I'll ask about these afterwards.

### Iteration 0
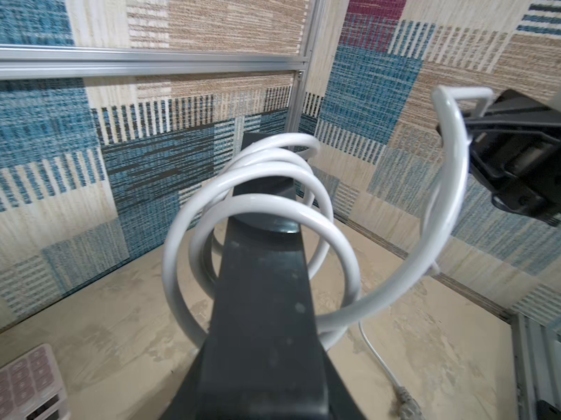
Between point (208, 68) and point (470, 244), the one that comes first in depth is point (208, 68).

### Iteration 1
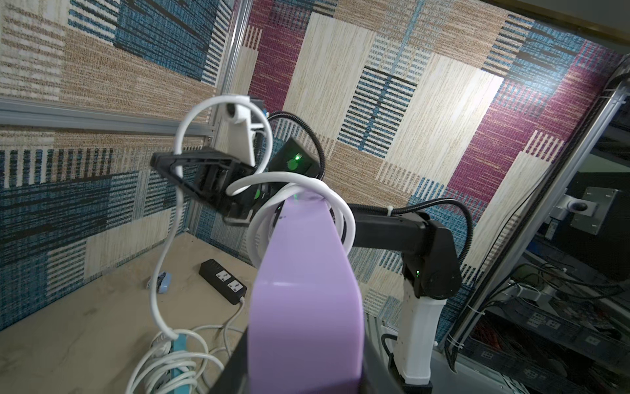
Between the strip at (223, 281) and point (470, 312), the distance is 80 centimeters.
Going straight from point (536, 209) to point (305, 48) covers 81 centimeters.
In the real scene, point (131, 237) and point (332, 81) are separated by 72 centimeters, point to point.
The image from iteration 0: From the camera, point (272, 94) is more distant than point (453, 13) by 17 centimeters.

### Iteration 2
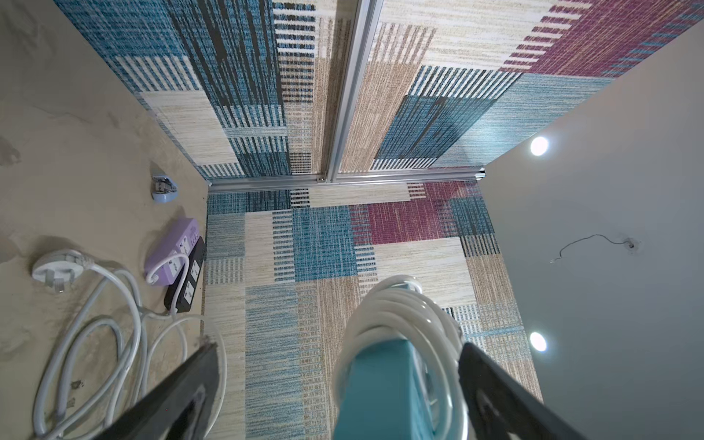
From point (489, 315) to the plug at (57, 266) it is 94 centimeters.
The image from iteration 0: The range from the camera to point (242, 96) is 57 centimeters.
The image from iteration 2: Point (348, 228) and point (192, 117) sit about 49 centimeters from each other.
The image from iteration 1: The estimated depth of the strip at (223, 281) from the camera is 63 centimeters.
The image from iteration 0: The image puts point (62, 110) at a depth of 30 centimeters.
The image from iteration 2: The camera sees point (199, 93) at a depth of 45 centimeters.
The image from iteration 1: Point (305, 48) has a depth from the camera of 67 centimeters.
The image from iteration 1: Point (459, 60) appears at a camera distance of 60 centimeters.
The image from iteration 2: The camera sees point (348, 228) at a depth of 80 centimeters.
